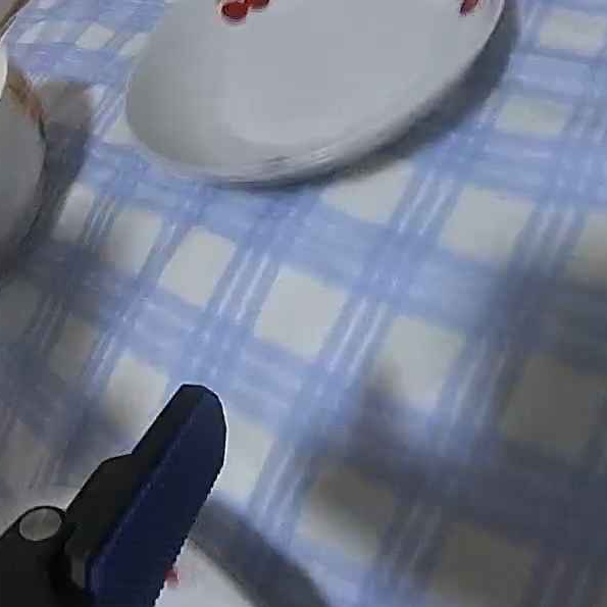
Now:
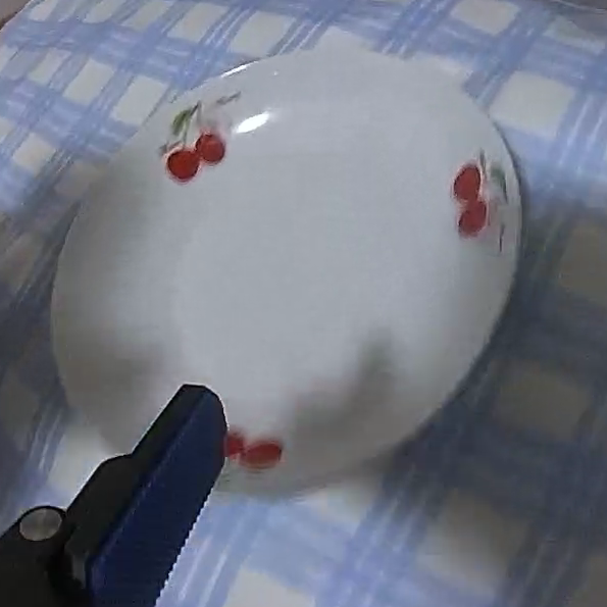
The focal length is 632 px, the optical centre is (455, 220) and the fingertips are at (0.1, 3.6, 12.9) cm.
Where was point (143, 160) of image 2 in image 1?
[201, 9]
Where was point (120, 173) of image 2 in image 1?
[181, 20]
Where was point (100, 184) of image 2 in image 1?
[162, 30]
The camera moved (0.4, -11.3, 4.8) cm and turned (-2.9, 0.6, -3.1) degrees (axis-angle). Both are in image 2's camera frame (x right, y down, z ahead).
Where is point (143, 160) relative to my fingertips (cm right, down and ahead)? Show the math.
Same point in image 1: (201, 9)
Lens distortion: too large to triangulate
Estimated depth ≈ 25.8 cm
Right of the camera ≈ -14.0 cm
Down from the camera ≈ -2.7 cm
Offset = (right, down, depth) - fingertips = (-14.0, -2.7, 25.8) - (0.1, 3.6, 12.9) = (-14.1, -6.3, 12.9) cm
Would the fingertips close on that exact spot? no
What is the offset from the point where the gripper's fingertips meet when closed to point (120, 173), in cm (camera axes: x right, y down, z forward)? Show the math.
Same point in image 1: (181, 20)
Lens distortion: too large to triangulate
Estimated depth ≈ 25.1 cm
Right of the camera ≈ -14.8 cm
Down from the camera ≈ -2.0 cm
Offset = (right, down, depth) - fingertips = (-14.8, -2.0, 25.1) - (0.1, 3.6, 12.9) = (-14.9, -5.6, 12.2) cm
Would the fingertips close on that exact spot? no
